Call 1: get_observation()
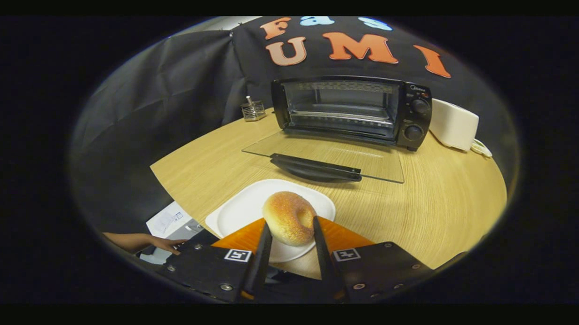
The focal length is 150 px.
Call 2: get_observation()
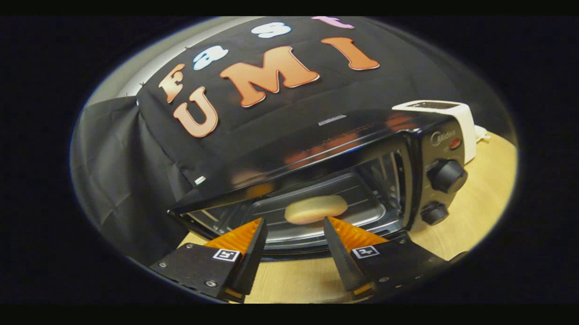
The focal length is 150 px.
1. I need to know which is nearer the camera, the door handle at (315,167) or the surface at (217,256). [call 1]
the surface at (217,256)
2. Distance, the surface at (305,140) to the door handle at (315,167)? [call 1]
205 millimeters
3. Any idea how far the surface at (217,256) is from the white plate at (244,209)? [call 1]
144 millimeters
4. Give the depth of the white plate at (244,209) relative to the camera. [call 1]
207 millimeters
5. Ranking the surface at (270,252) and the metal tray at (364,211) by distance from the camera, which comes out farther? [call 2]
the surface at (270,252)
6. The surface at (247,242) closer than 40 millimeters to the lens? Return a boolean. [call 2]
false
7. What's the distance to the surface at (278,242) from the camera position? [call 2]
218 millimeters
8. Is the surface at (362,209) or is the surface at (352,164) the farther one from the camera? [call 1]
the surface at (352,164)
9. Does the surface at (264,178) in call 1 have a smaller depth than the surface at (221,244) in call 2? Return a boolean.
false
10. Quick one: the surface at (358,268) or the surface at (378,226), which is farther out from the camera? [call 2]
the surface at (378,226)
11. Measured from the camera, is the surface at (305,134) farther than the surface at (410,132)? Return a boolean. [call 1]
true
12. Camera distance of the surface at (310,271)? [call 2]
178 millimeters
